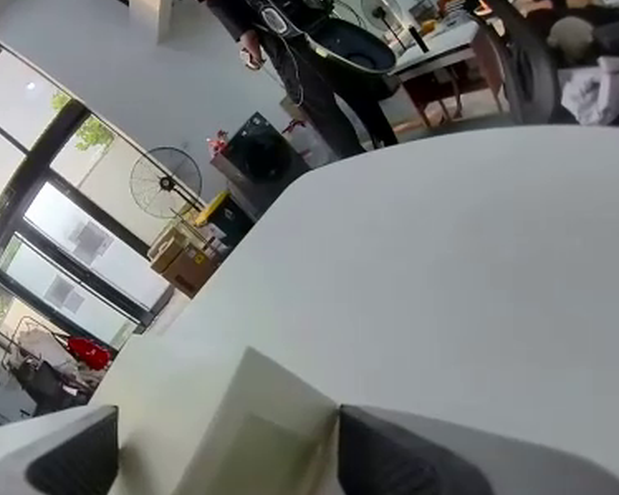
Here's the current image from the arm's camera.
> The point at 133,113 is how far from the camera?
around 2.23 meters
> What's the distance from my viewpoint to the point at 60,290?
around 2.08 meters
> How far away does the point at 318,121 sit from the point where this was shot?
around 1.51 meters
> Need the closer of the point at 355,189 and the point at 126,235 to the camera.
the point at 355,189
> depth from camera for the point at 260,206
around 2.71 meters
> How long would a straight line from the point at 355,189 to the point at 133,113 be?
around 3.16 meters
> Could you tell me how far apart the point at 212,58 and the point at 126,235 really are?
around 2.51 meters
